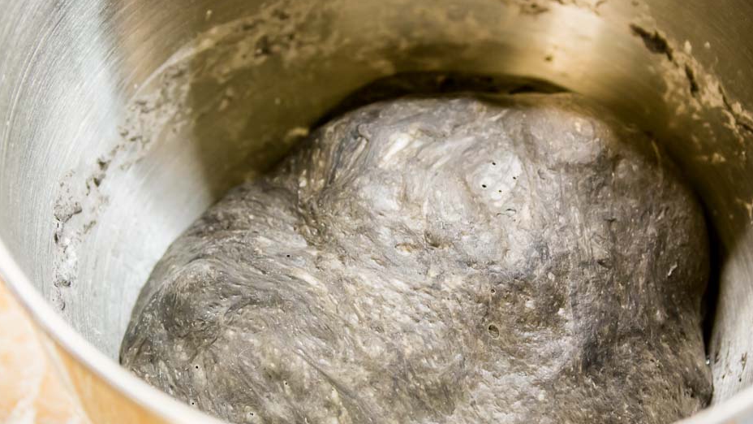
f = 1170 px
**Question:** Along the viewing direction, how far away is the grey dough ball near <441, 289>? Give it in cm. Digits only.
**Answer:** 33.1

